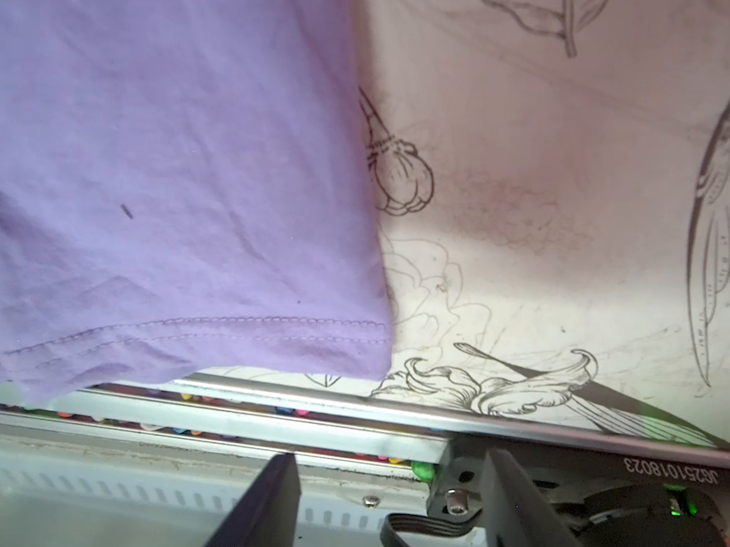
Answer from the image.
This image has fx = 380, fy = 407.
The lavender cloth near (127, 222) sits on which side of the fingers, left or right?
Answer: left
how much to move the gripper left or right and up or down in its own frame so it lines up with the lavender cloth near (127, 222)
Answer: 0.082 meters to the left, then 0.046 meters up
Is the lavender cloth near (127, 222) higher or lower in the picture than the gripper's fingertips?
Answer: higher
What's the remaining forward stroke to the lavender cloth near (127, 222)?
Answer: 0.046 meters
